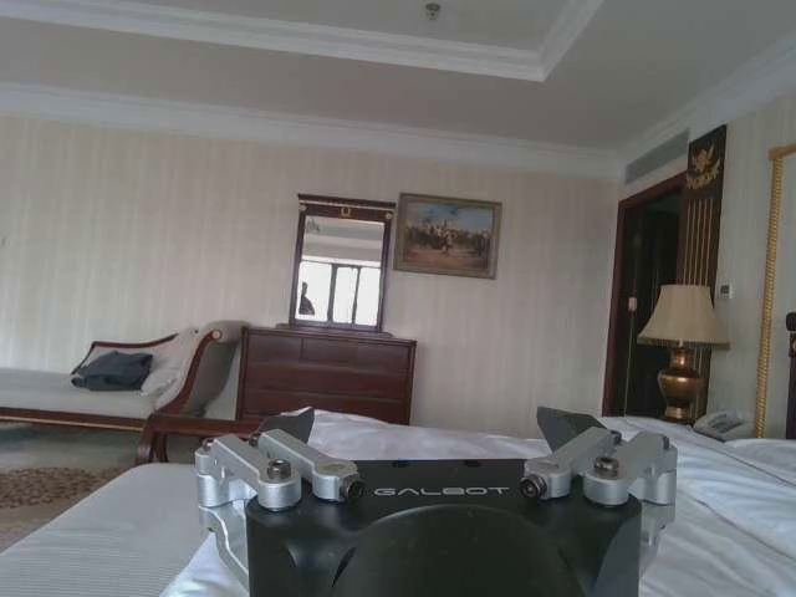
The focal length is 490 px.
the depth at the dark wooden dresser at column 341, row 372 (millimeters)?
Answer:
In this image, the depth of the dark wooden dresser at column 341, row 372 is roughly 3264 millimeters.
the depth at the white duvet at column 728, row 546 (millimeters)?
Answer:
In this image, the depth of the white duvet at column 728, row 546 is roughly 967 millimeters.
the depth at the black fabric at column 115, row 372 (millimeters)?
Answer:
In this image, the depth of the black fabric at column 115, row 372 is roughly 3072 millimeters.
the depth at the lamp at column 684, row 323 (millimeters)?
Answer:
In this image, the depth of the lamp at column 684, row 323 is roughly 2478 millimeters.
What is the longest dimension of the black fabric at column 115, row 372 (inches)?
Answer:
A ruler laid along the black fabric at column 115, row 372 would read about 17.5 inches.
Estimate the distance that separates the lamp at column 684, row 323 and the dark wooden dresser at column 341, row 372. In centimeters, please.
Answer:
From the lamp at column 684, row 323 to the dark wooden dresser at column 341, row 372 it is 203.1 centimeters.
